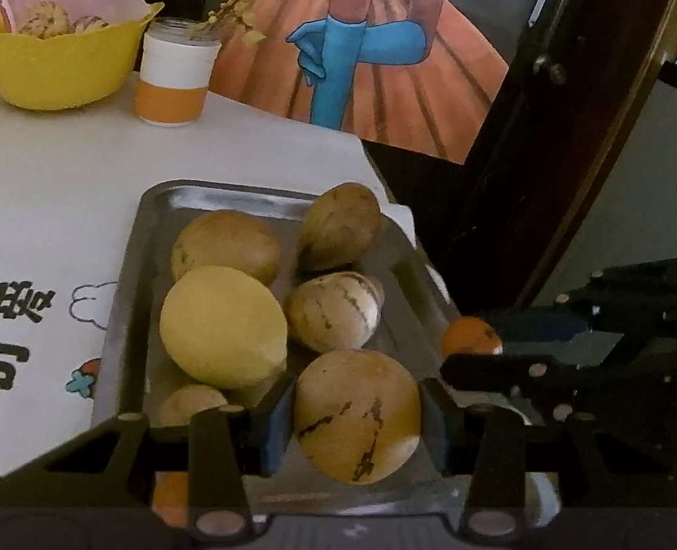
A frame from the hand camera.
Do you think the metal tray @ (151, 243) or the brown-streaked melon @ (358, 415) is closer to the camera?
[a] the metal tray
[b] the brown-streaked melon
[b]
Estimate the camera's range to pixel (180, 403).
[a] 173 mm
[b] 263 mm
[a]
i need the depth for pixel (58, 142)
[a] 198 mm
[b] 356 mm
[b]
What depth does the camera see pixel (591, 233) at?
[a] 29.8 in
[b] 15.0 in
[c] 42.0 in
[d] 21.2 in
[a]
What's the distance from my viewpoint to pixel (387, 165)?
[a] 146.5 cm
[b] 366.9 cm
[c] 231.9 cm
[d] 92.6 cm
[d]
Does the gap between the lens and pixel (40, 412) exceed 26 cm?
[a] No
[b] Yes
[a]
